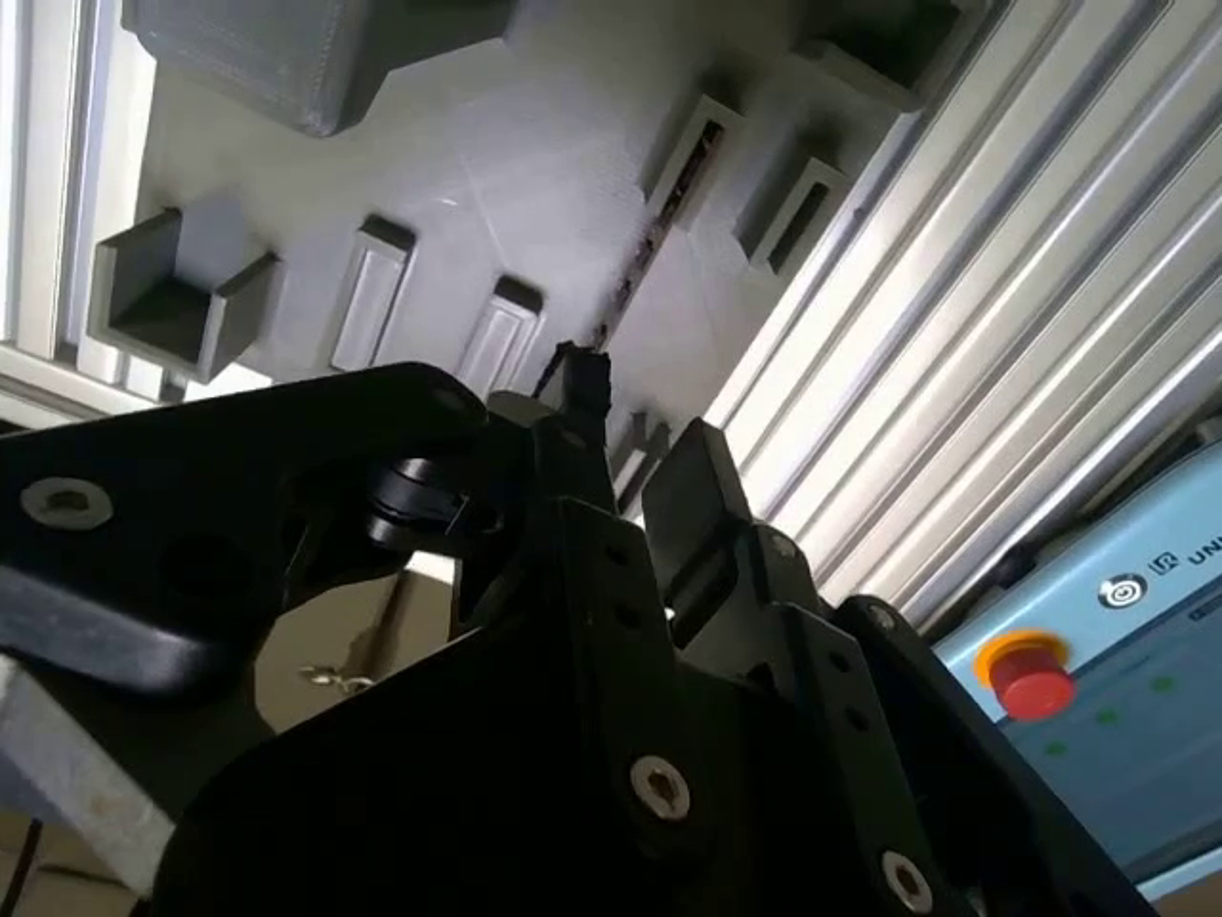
[request] will need to grip the red button at <1028, 679>, how wide is it
Options: 1.4 cm | 2.6 cm
[reply] 2.6 cm
[request] How far into the scene is the red button at <1028, 679>, counting from the camera?
Options: 17.1 cm | 29.5 cm
[reply] 29.5 cm
